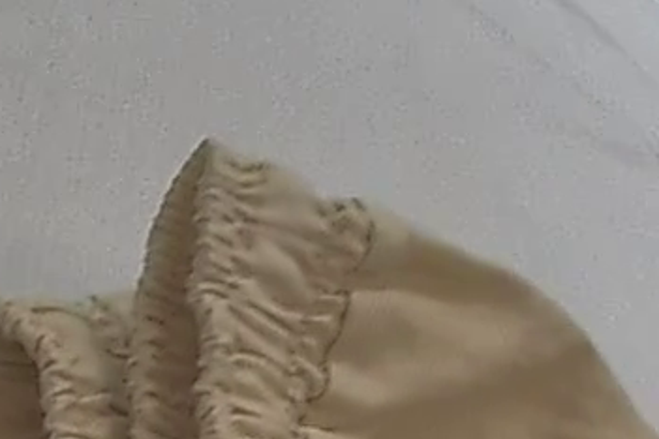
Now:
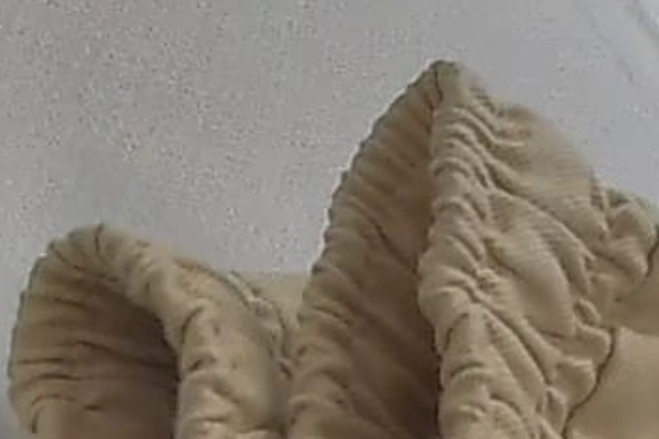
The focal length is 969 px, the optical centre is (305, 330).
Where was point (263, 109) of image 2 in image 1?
[102, 164]
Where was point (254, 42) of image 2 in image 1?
[91, 110]
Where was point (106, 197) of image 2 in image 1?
out of view
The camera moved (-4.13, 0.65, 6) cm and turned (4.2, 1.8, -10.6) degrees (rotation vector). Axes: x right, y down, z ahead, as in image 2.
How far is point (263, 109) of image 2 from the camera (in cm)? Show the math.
Match in image 1: (102, 164)
Lens distortion: small
With the camera's turn undone = (102, 164) rotated by (-4.2, -1.8, 10.6) degrees = (100, 198)
Parallax in x = 100 − 263 = -163 px
Pixels from centre = 100 − 305 = -205 px
Depth = (focal length × move right − pixels from centre × move ahead) / parallax = (969 × (-4.13) − (-205) × 6) / (-163) = (-4001.97 − (-1230)) / (-163) = -2771.97 / (-163) = 17.0 cm
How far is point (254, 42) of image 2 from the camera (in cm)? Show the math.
Match in image 1: (91, 110)
Lens distortion: too large to triangulate
Depth ≈ 17.5 cm
